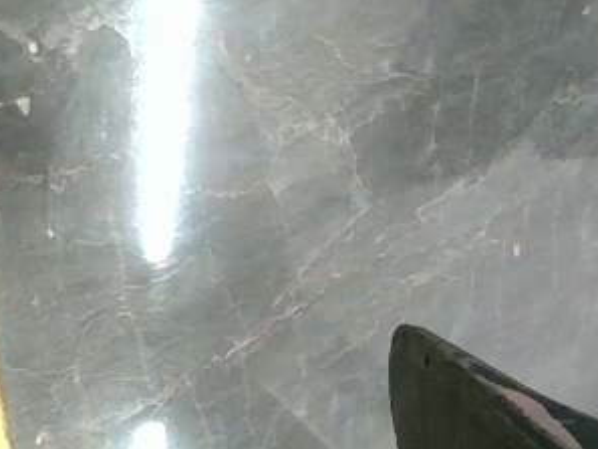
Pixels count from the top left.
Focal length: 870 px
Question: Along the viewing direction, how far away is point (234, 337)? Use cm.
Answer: approximately 21.1 cm

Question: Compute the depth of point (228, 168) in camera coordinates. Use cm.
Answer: approximately 18.8 cm

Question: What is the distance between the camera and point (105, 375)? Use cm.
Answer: approximately 18.6 cm

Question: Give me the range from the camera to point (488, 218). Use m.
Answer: approximately 0.271 m

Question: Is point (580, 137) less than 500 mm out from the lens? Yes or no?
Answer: yes

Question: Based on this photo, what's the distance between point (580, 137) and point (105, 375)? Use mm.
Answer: approximately 176 mm

